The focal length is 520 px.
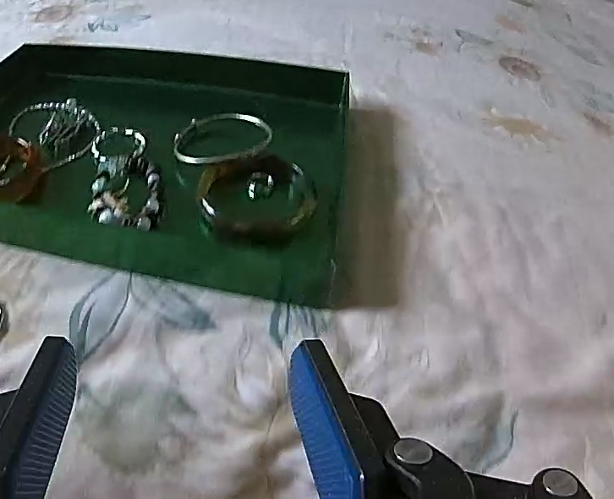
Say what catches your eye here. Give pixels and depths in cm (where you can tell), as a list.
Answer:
- brown bangle (260, 205)
- beaded bracelet (125, 196)
- green tray (104, 243): 26.0 cm

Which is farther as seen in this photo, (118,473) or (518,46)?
(518,46)

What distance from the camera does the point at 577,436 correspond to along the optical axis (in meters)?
0.227

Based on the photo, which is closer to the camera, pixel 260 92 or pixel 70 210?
pixel 70 210

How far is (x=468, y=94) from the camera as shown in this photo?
471mm

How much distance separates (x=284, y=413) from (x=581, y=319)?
7.32 inches

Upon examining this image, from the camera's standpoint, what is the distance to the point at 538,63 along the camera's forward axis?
56.9 centimetres

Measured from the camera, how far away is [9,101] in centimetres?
39.0

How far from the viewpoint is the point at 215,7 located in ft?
1.935

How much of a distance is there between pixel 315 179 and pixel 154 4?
398 mm

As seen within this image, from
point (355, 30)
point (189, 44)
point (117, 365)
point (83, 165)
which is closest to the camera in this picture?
point (117, 365)

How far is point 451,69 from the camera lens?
1.673 feet

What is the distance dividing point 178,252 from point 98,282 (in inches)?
1.95

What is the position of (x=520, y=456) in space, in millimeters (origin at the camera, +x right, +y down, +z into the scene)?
(105, 96, 219)

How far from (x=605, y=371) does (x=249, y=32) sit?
471 mm

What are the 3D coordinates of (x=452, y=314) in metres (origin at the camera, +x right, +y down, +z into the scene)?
(0.081, 0.035, 0.277)

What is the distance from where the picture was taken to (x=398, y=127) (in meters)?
0.409

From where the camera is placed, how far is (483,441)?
224mm
